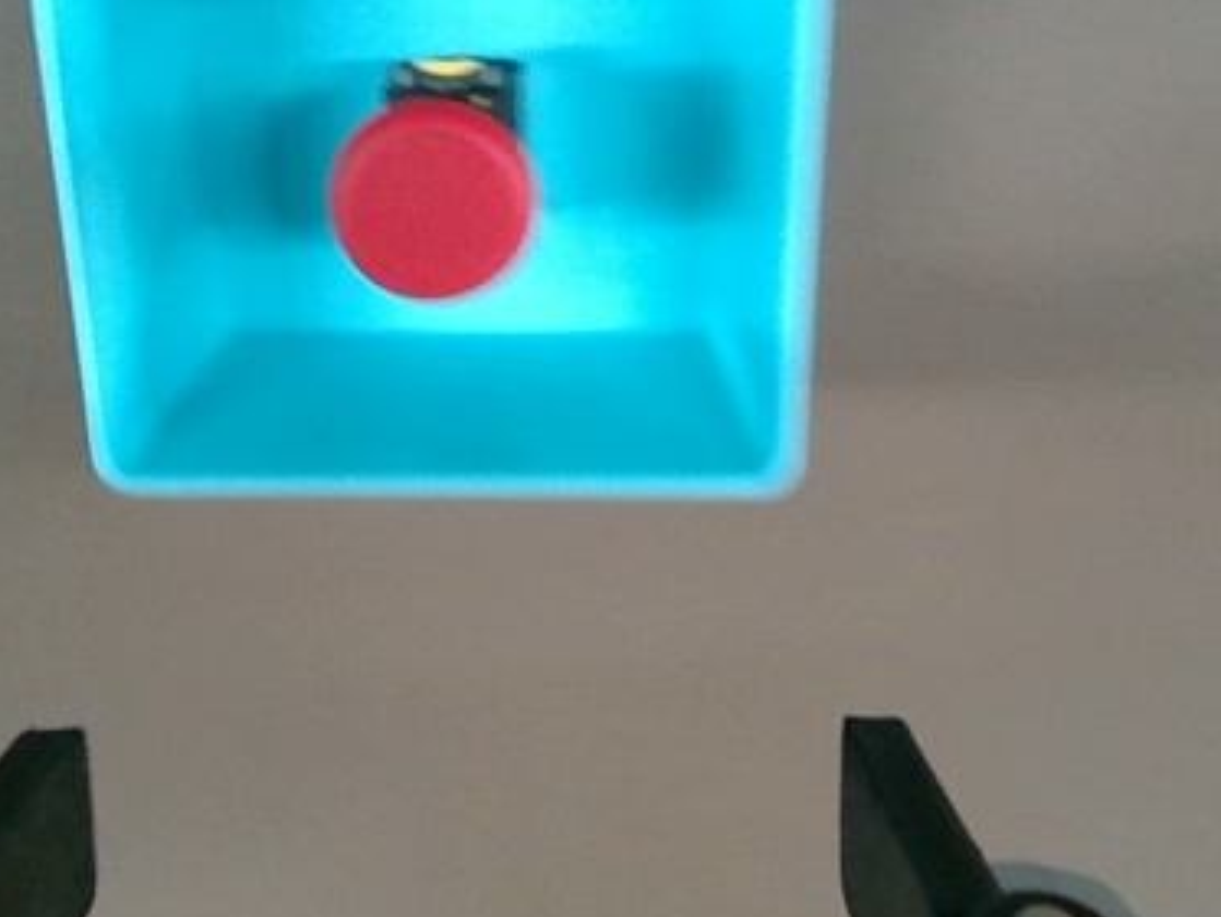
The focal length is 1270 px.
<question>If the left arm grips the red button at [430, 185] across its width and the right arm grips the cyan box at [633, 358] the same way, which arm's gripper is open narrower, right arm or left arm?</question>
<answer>Left arm.</answer>
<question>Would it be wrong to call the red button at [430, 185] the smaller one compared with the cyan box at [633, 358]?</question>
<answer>No.</answer>
